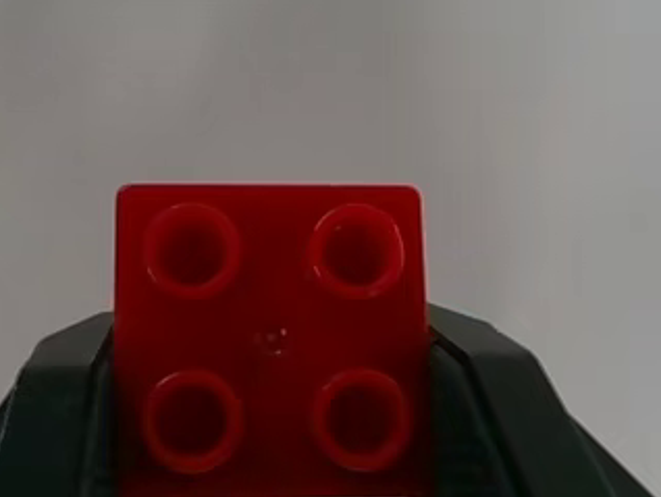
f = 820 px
The red cube at pixel 271,346 appears at a camera distance of 8.2 cm.
The scene depth at point 298,412 is 8.1 cm.
Looking through the camera, point 294,339 is about 8.2 cm away.
Measured from the camera, point 576,458 is 6.8 cm away.
The range from the camera to point 256,233 is 8.3 cm.
In this image, the depth of point 240,263 is roughly 8.3 cm.
